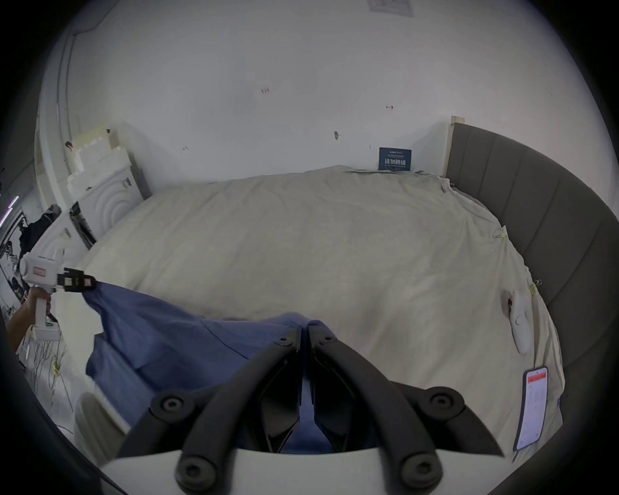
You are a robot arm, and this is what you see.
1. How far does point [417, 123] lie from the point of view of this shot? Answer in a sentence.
The camera sees point [417, 123] at a depth of 69.3 cm.
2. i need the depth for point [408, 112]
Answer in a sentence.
Point [408, 112] sits 66.8 cm from the camera.
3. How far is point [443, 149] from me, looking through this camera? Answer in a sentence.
The depth at point [443, 149] is 73.6 cm.
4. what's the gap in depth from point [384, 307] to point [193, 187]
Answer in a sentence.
The front-to-back separation from point [384, 307] back to point [193, 187] is 70.1 cm.
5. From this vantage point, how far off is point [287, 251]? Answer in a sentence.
The distance from the camera to point [287, 251] is 43.4 cm.
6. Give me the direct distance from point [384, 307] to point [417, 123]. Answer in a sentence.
The distance separating point [384, 307] and point [417, 123] is roughly 92.4 cm.
